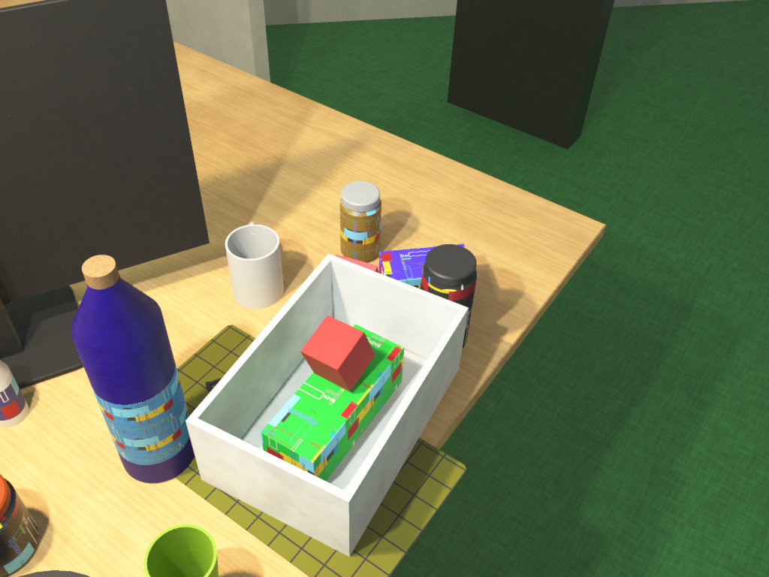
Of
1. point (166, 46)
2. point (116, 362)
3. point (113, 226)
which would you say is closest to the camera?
point (116, 362)

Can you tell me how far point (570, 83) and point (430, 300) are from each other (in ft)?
5.915

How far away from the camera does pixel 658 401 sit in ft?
6.368

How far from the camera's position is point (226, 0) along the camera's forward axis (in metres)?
2.370

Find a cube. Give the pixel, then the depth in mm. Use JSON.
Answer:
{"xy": [338, 352], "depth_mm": 875}

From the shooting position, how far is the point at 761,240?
7.820 ft

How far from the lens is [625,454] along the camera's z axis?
1.830 meters

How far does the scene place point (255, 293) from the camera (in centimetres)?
108.2

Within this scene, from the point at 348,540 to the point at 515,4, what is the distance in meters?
2.091

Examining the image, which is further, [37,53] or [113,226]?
[113,226]

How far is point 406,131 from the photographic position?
108.10 inches

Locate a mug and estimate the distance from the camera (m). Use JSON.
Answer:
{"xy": [255, 273], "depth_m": 1.056}

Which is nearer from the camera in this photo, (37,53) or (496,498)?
(37,53)

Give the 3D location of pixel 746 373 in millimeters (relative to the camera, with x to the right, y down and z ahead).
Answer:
(943, 222, 2012)

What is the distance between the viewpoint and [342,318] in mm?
1074

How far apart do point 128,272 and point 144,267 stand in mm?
25

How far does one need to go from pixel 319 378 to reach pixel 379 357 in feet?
0.262

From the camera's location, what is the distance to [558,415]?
190.2 cm

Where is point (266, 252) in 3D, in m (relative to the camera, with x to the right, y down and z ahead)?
(-0.171, -0.053, 1.119)
